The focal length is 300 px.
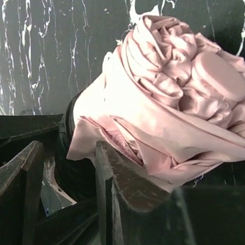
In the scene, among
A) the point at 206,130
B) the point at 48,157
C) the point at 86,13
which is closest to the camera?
the point at 206,130

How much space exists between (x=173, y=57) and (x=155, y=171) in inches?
1.75

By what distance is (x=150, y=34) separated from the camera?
11.2 centimetres

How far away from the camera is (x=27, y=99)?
42.1 centimetres

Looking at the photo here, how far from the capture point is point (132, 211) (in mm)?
64

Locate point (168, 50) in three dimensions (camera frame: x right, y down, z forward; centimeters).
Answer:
(1.7, -2.7, 11.4)

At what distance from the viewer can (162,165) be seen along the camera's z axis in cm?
12.2

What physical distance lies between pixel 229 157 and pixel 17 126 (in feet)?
0.368

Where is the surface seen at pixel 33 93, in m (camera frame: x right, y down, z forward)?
(-0.120, -0.038, 0.392)

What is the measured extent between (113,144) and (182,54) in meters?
0.047

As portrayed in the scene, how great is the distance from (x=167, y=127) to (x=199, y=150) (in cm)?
1.6

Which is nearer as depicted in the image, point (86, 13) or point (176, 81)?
point (176, 81)

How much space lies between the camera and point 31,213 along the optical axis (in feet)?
0.408

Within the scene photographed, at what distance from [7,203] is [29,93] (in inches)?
13.69

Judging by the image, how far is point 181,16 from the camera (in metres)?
0.149

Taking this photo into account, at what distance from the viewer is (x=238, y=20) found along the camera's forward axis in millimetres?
125

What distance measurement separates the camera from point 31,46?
360mm

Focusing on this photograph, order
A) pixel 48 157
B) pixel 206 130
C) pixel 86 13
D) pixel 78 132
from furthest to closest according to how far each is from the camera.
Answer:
pixel 86 13 > pixel 48 157 > pixel 78 132 > pixel 206 130

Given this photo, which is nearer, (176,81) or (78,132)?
(176,81)

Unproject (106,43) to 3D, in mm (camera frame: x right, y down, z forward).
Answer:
(-12, -56, 212)

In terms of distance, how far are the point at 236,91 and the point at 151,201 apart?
5.7 cm

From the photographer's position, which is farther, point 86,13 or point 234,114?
point 86,13

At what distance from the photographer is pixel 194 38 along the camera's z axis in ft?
0.384
